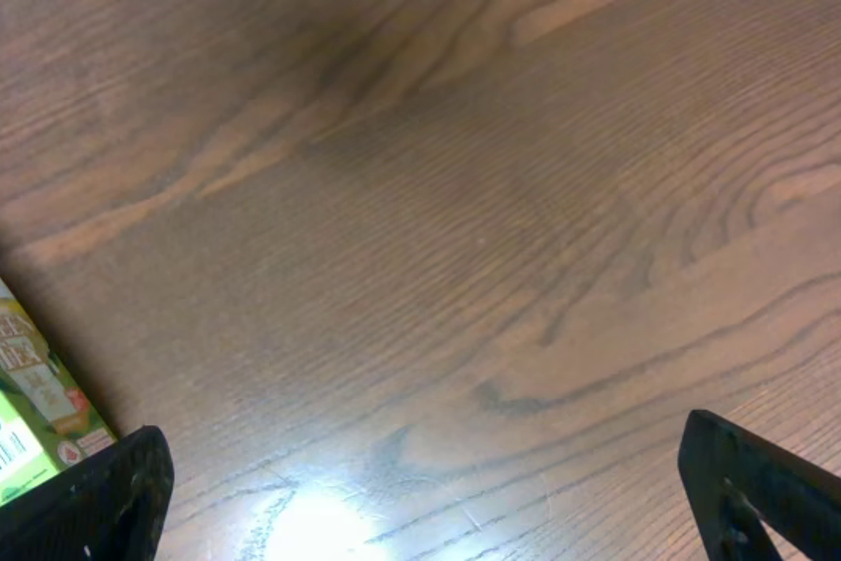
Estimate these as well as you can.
[request] gripper pushed 4.7 centimeters where it points... still short of the juice box seen at column 11, row 423? Format: JSON
[reply] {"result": true}
[request] Q: lateral offset of the juice box seen at column 11, row 423 from the end effector's fingertips. Answer in cm. Format: JSON Positive means right.
[reply] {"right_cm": -19.0}
